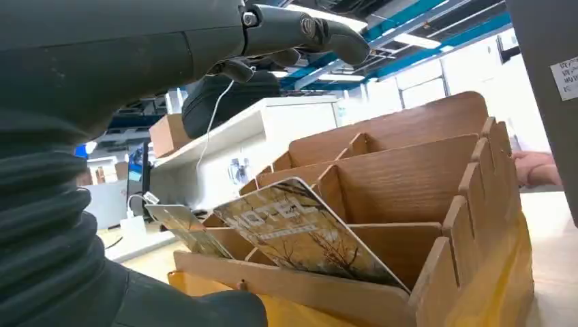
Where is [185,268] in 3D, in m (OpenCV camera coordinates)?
(-0.076, 0.076, 0.219)

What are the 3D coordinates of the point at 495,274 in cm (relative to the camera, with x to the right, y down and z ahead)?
(10.0, 5.3, 14.2)

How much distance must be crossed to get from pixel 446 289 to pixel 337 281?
0.04m

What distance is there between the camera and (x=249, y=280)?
160 mm

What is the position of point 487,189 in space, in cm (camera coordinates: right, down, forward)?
(9.8, 1.2, 14.5)

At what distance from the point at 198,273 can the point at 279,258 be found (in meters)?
0.10

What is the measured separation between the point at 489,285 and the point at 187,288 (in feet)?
0.64

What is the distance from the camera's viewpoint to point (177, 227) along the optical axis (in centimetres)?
19.2

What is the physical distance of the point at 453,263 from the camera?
0.11 metres

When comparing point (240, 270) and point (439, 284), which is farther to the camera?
point (240, 270)

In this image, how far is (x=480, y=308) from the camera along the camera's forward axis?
0.12 m

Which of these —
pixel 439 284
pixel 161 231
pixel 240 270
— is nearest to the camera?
pixel 439 284

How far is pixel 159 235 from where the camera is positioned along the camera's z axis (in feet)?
2.20

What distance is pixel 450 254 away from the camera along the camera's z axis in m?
0.11

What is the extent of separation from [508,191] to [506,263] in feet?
0.14

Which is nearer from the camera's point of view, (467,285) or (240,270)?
(467,285)

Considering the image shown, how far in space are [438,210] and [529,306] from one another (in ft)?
0.28

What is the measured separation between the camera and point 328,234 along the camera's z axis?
0.353ft

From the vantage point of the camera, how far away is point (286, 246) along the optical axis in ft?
0.41

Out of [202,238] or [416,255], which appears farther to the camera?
[202,238]

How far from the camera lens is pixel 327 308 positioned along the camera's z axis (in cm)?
12.1

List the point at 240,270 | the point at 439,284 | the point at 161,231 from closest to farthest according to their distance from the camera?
the point at 439,284
the point at 240,270
the point at 161,231

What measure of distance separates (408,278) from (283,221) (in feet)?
0.21
